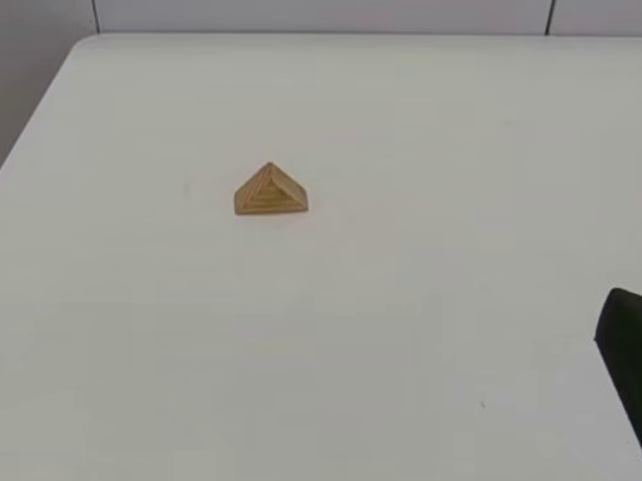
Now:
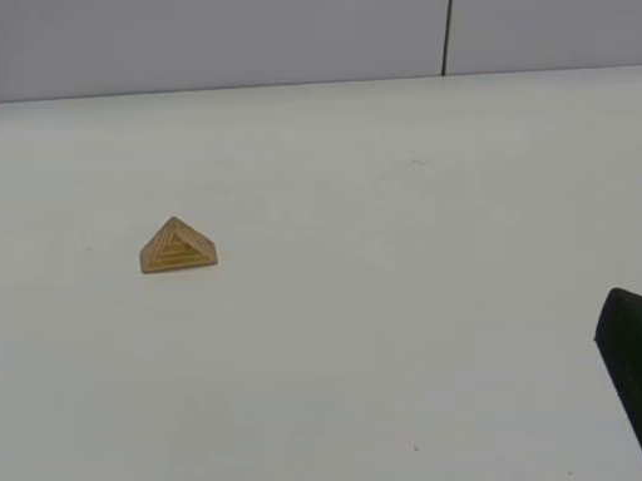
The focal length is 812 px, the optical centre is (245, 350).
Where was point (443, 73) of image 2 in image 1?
[547, 32]
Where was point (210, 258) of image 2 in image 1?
[301, 205]
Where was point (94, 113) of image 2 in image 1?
[196, 49]
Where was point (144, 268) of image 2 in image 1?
[238, 209]
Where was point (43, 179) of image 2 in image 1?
[144, 113]
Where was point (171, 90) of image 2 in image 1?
[272, 31]
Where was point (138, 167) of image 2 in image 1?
[236, 108]
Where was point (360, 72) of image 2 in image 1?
[462, 25]
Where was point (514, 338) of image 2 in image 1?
[588, 310]
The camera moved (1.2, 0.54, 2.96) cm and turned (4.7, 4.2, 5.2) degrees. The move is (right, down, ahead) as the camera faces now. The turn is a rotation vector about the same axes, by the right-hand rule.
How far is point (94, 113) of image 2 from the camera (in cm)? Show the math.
In image 1: (196, 49)
Lens distortion: small
Corrected for the turn = (196, 49) rotated by (-4.7, -4.2, -5.2) degrees = (114, 129)
Disparity in x = 114 - 94 = 20 px
Pixels from centre = 114 - 245 = -131 px
Depth = (focal length * move right - pixels from centre * move ahead) / disparity = (812 * 1.2 - (-131) * 2.96) / 20 = (974.4 - (-387.76)) / 20 = 1362.16 / 20 = 68.1 cm
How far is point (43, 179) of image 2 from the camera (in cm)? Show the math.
In image 1: (144, 113)
Lens distortion: small
Corrected for the turn = (144, 113) rotated by (-4.7, -4.2, -5.2) degrees = (68, 194)
Disparity in x = 68 - 43 = 25 px
Pixels from centre = 68 - 245 = -177 px
Depth = (focal length * move right - pixels from centre * move ahead) / disparity = (812 * 1.2 - (-177) * 2.96) / 25 = (974.4 - (-523.92)) / 25 = 1498.32 / 25 = 59.9 cm
